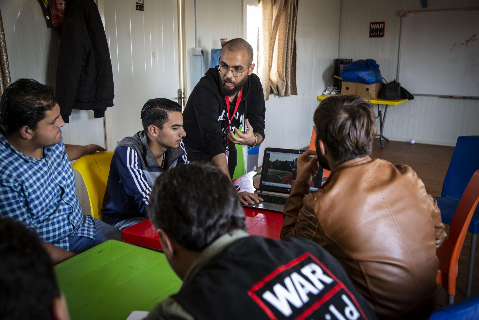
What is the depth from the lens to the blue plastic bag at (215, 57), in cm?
433.2
